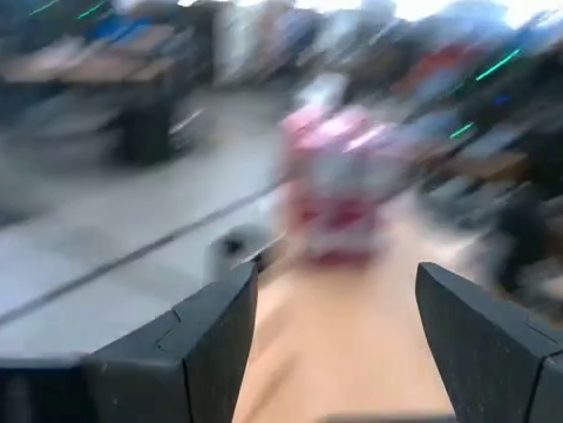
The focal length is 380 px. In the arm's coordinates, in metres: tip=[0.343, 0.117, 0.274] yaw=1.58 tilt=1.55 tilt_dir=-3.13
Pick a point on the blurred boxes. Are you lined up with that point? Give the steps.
Blurred boxes: pixel (334, 176)
Spot straight below the gripper: below the image
Offset right in the image ≈ 0.024 m
Offset up in the image ≈ 0.306 m
Image right, in the arm's axes = (cos(yaw), sin(yaw)) = (cos(1.58), sin(1.58)) = (-0.009, 1.000)
Image up, in the arm's axes = (-sin(yaw), cos(yaw)) = (-1.000, -0.009)
Move = offset right × image right + offset up × image up = 0.024 × (-0.009, 1.000) + 0.306 × (-1.000, -0.009) = (-0.306, 0.021) m
Target = tip + move = (0.343, 0.117) + (-0.306, 0.021) = (0.037, 0.138) m
Length of the move = √((-0.306)² + 0.021²) = 0.307 m
Lined up (within 0.02 m)? 0.307 ≥ 0.02, so no
